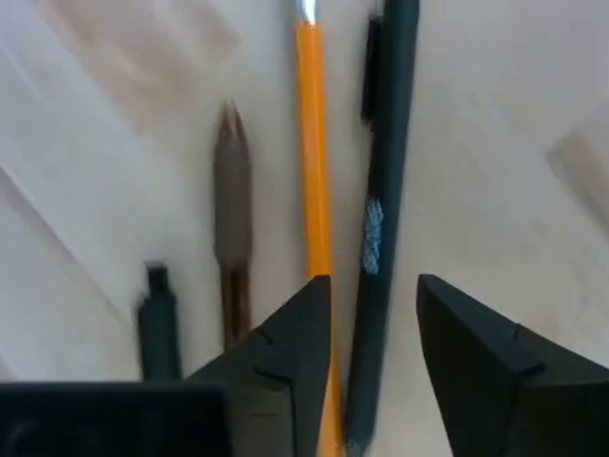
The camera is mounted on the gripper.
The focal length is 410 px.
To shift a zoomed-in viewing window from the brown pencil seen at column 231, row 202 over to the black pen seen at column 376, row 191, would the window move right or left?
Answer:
right
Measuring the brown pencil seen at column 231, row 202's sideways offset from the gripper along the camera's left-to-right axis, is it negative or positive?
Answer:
negative
